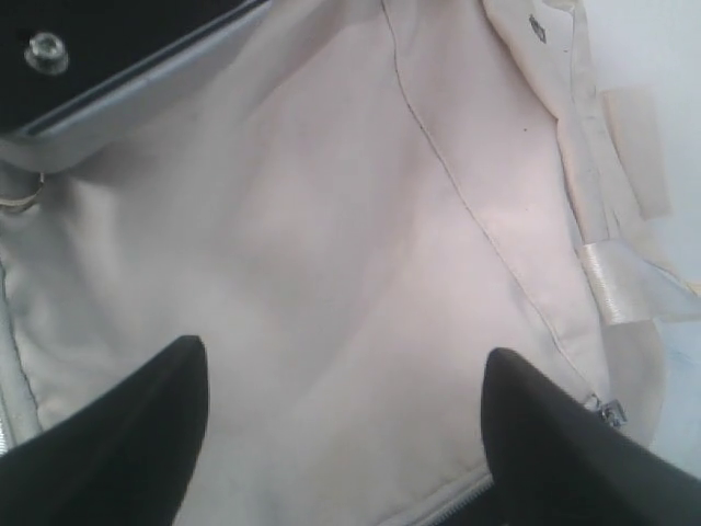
The surface at <408, 37> appears at a camera distance of 310mm.
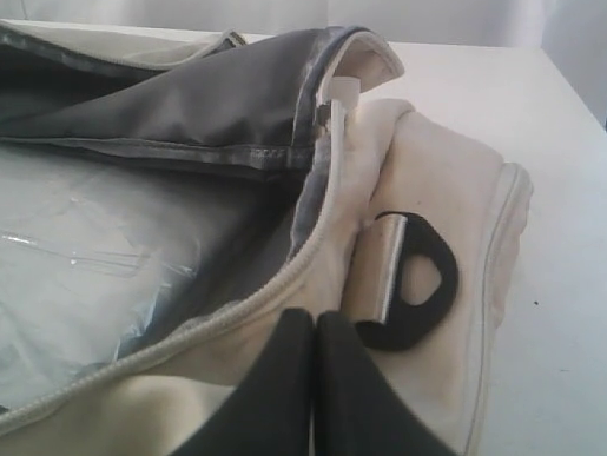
The surface at <397, 66> appears at a camera distance of 372mm.
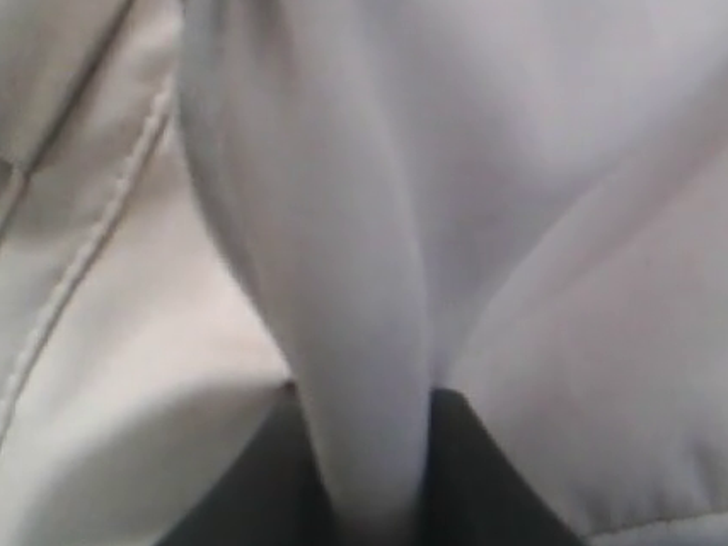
The surface at <640, 111> appears at a camera distance of 163mm.
